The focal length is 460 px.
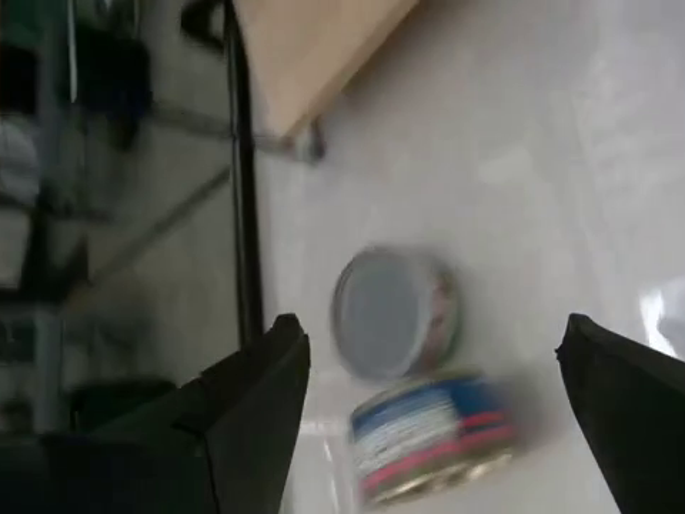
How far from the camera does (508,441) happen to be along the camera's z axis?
204 mm

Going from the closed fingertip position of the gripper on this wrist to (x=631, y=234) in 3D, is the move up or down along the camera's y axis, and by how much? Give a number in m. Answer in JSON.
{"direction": "up", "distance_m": 0.031}

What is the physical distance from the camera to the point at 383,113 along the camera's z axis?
0.355m

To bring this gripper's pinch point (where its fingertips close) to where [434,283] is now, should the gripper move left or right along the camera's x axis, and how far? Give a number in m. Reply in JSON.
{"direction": "right", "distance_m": 0.032}

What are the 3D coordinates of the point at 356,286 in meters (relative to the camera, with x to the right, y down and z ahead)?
(0.010, 0.019, 0.310)

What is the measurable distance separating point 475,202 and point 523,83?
75 mm

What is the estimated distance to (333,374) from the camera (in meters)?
0.366

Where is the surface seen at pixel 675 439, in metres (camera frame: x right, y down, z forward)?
(0.049, 0.027, 0.063)

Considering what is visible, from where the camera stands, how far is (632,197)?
0.703 ft

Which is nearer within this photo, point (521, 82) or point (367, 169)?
point (521, 82)

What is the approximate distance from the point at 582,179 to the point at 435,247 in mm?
102

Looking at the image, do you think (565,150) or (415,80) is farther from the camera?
(415,80)

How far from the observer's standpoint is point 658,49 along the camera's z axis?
8.33 inches

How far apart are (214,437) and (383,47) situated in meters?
0.356

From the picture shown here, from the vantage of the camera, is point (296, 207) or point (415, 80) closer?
point (415, 80)

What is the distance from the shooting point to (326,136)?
407 millimetres

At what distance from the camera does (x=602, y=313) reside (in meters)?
0.220

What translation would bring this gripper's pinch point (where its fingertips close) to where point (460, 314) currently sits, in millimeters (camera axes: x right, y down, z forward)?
(52, 16, 176)

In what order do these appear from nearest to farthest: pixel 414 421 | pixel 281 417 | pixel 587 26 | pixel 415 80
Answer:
pixel 281 417, pixel 414 421, pixel 587 26, pixel 415 80

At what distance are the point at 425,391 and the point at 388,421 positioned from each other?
21 mm

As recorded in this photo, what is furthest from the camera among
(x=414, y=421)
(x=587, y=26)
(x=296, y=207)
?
(x=296, y=207)

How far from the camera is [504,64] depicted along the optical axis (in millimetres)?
277

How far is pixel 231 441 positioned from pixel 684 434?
6.5cm

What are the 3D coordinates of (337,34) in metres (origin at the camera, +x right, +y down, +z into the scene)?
(-0.003, -0.155, 0.325)

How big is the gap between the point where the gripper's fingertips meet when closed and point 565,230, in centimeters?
16.8

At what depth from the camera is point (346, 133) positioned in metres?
0.387

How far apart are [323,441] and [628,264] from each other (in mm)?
261
